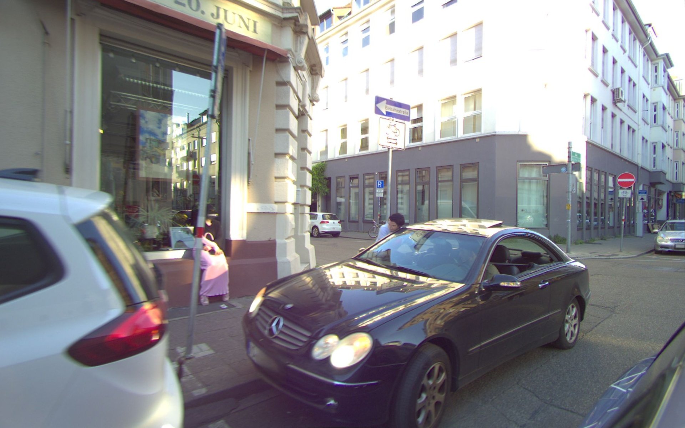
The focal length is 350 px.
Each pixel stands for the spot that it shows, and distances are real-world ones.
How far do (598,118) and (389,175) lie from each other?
11.8 metres

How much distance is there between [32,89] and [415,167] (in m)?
18.6

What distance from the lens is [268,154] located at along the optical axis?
613cm

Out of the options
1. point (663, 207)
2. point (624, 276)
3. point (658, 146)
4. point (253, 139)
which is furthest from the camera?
point (663, 207)

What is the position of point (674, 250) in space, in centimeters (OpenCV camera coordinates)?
(1464, 170, 1538)

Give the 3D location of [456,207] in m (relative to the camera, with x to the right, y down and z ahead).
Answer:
(6.26, -0.14, 18.71)

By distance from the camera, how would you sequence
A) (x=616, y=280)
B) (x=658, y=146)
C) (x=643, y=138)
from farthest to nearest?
(x=658, y=146) → (x=643, y=138) → (x=616, y=280)

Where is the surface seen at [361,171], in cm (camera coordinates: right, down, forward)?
(161, -250, 2417)

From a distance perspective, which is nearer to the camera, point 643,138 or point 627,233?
point 627,233

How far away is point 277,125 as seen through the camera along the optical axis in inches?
245

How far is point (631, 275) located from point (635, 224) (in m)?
22.6

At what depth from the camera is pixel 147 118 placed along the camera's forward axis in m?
5.46

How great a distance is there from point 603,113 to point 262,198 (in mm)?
21761

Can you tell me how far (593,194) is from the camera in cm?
1895

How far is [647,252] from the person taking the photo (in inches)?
563

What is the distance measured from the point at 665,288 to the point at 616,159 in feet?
62.4

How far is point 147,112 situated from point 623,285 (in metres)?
9.39

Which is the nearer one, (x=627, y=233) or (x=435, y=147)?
(x=435, y=147)

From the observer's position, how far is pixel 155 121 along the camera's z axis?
5549mm

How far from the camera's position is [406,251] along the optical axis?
442 centimetres

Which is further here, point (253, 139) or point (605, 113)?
point (605, 113)

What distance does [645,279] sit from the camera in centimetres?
776

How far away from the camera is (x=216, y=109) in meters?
3.41
